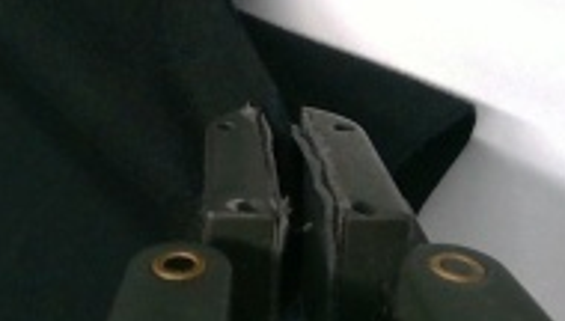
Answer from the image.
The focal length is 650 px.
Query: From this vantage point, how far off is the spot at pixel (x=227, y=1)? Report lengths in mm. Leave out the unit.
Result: 180
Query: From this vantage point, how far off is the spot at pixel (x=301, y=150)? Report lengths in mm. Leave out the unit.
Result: 98
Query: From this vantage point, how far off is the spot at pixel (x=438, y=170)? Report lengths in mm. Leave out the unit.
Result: 139
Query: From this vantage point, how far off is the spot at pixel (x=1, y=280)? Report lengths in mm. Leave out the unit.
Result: 177
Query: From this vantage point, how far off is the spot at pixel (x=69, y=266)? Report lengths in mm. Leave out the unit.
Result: 170
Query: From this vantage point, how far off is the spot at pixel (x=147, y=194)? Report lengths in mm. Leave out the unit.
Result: 171
